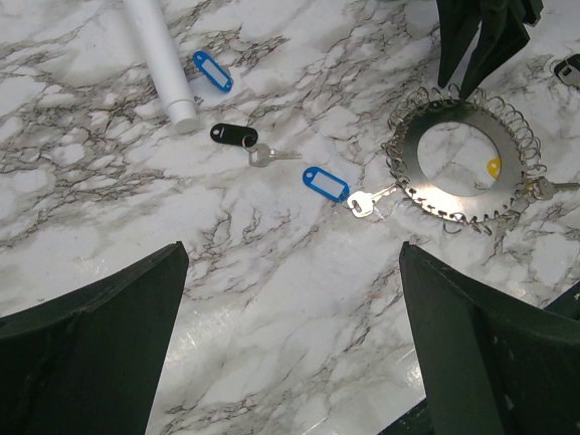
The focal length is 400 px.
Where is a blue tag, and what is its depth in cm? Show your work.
Pixel: (317, 179)
Endpoints: (304, 172), (347, 196)
Size in pixels = √((347 - 304)² + (196 - 172)²) = 49 px
Physical size ≈ 4.8 cm
Depth = focal length × physical size / size in pixels = 400 × 4.8 / 49 = 39.2 cm
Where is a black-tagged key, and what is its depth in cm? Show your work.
Pixel: (224, 134)
Endpoints: (210, 131), (258, 138)
Size in pixels = √((258 - 210)² + (138 - 131)²) = 49 px
Physical size ≈ 4.9 cm
Depth = focal length × physical size / size in pixels = 400 × 4.9 / 49 = 40.0 cm
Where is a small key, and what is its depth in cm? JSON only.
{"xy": [569, 74], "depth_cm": 44.3}
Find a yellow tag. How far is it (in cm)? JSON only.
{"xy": [495, 164], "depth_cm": 40.1}
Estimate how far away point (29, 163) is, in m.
0.38
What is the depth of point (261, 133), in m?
0.40
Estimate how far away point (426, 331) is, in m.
0.12
